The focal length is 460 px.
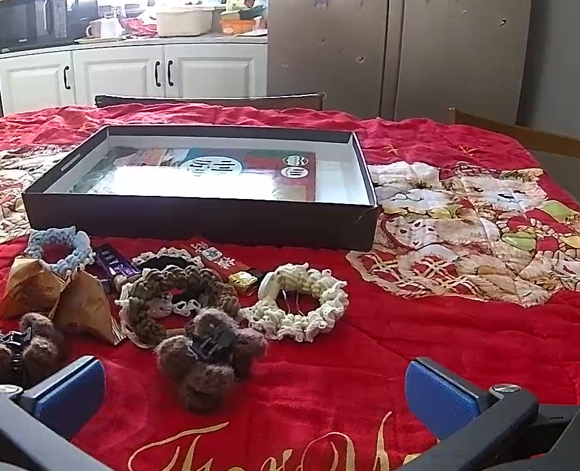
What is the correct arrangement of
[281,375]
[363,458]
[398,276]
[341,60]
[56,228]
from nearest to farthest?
1. [363,458]
2. [281,375]
3. [398,276]
4. [56,228]
5. [341,60]

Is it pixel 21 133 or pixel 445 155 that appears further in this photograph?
pixel 21 133

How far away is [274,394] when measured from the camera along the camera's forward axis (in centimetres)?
24.8

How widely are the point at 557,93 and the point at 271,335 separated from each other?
1.485m

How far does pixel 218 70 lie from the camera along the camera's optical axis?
1860mm

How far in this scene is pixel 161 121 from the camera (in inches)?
27.05

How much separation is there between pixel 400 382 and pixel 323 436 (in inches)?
2.50

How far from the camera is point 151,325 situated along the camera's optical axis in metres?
0.271

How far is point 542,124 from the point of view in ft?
4.741

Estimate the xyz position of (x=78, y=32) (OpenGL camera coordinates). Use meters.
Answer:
(-0.983, 0.971, -1.891)

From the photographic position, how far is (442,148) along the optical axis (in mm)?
634

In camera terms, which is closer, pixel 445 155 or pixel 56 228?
pixel 56 228

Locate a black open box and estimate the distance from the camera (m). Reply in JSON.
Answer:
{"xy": [198, 219], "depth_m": 0.382}

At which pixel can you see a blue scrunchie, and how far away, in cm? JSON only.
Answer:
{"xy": [58, 247], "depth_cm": 36.2}

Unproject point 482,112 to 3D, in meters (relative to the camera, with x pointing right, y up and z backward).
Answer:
(0.689, 0.437, -1.521)

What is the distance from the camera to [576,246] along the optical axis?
0.408 meters

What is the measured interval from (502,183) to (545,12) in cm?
125.1

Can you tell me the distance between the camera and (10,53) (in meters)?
1.822

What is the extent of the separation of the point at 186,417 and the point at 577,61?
1510 mm
